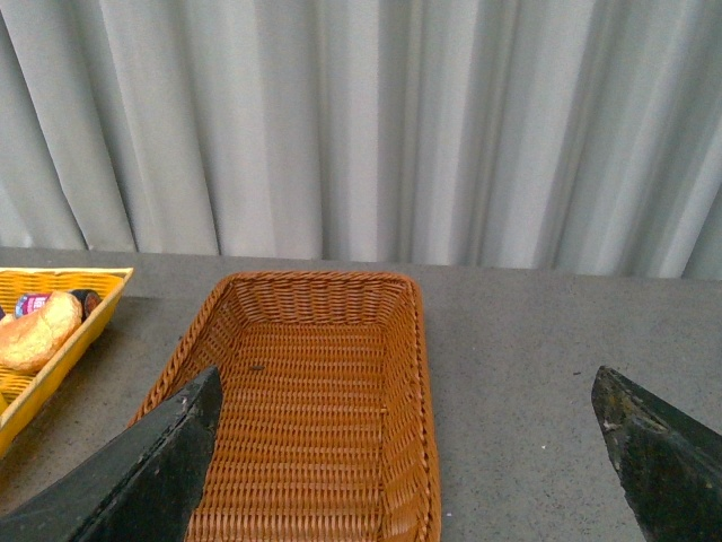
Which is closest to the camera between the spot at pixel (x=133, y=490) and the spot at pixel (x=529, y=365)? Answer: The spot at pixel (x=133, y=490).
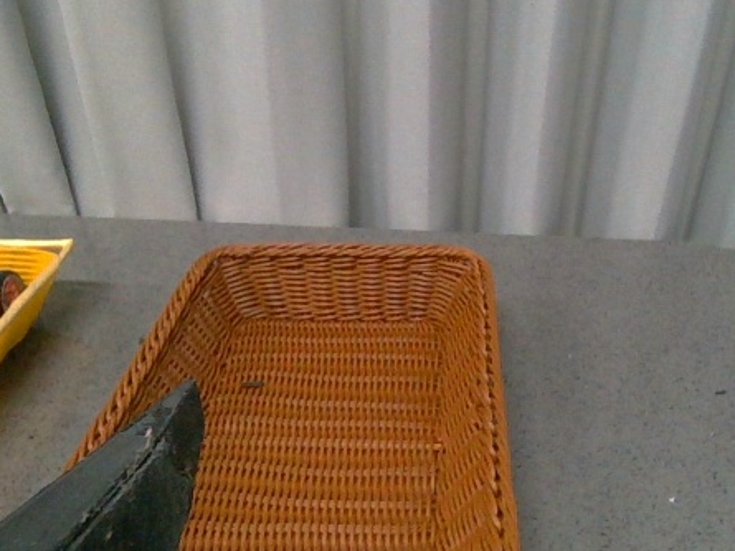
Which is closest to the camera between the spot at pixel (x=319, y=503) and the spot at pixel (x=405, y=174)? Answer: The spot at pixel (x=319, y=503).
